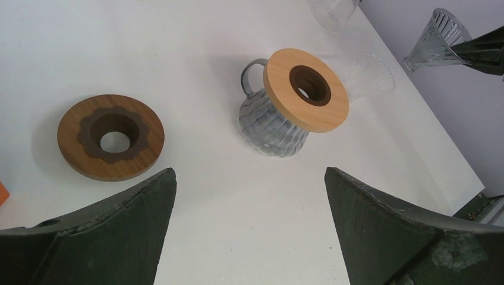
**Which way to the orange box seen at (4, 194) from the tool tip, left or right? Format: JSON**
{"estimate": "left"}

**Tell me how much farther the gripper must advance to line up with the orange box. Give it in centimetres. Format: JSON**
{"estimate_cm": 2.5}

